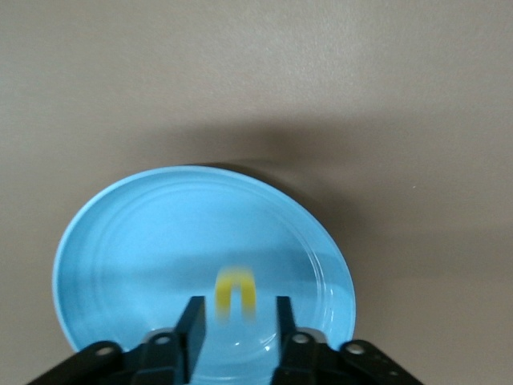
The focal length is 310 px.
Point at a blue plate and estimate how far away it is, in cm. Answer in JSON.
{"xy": [148, 245], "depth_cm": 20.9}
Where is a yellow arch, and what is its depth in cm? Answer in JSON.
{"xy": [232, 278], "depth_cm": 21.2}
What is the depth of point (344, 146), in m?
0.187
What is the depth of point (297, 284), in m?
0.207
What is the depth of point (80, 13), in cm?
17.5
